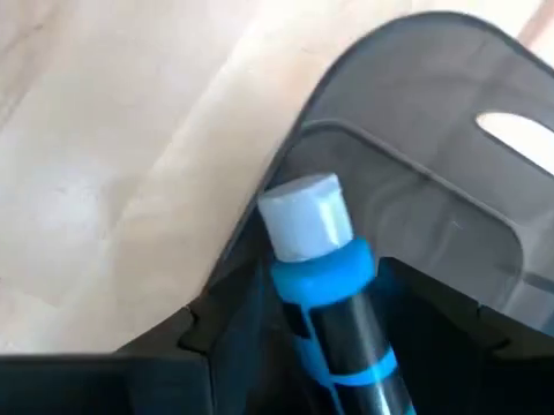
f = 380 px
### What is the direct line distance between the spot at pixel <259, 163> and the spot at pixel <130, 67>?
A. 55mm
B. 34mm
A.

### Compute the depth of the spot at pixel <212, 194> in camera coordinates.
A. 67mm
B. 141mm
C. 97mm
D. 204mm
B.

### Find the real distance, not the image one, between the spot at pixel <419, 175> and the spot at pixel <290, 141>.
A. 55mm
B. 37mm
A.

